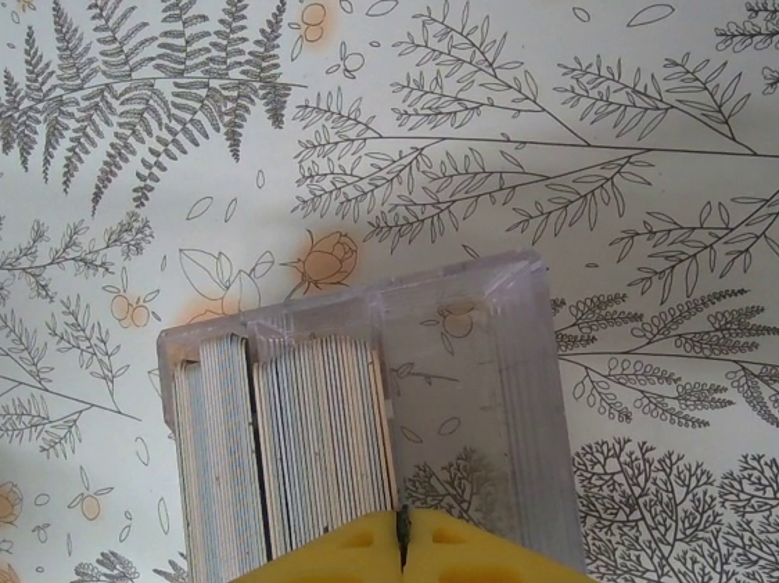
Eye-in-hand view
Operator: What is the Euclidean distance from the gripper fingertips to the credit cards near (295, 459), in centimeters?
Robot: Around 3.0 cm, I'd say.
